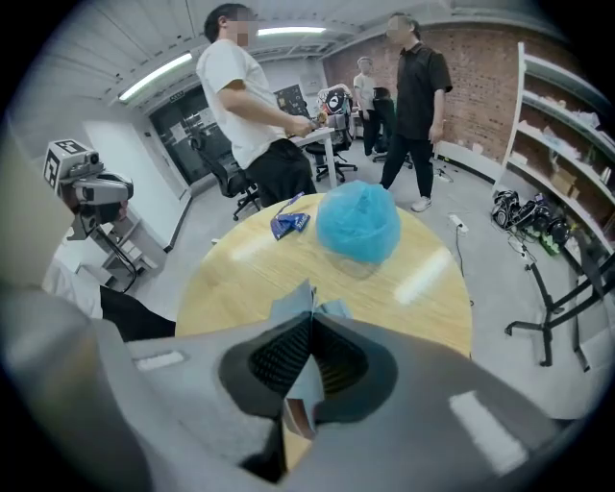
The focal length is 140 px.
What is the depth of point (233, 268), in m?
0.313
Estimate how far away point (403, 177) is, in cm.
173.7
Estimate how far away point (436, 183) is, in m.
1.526
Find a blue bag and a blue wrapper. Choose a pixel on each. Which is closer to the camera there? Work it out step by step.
Blue bag: pixel (357, 221), depth: about 22.8 cm
Blue wrapper: pixel (284, 223), depth: about 33.9 cm
Comparison: 22.8 < 33.9
Closer: blue bag
